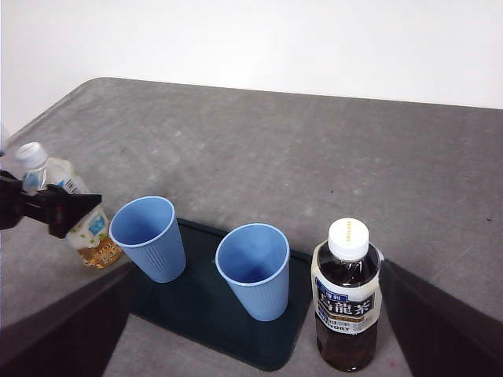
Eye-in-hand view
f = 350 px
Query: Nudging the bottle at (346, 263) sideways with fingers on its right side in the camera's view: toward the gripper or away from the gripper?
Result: Toward the gripper
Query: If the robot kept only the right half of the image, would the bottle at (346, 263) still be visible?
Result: Yes
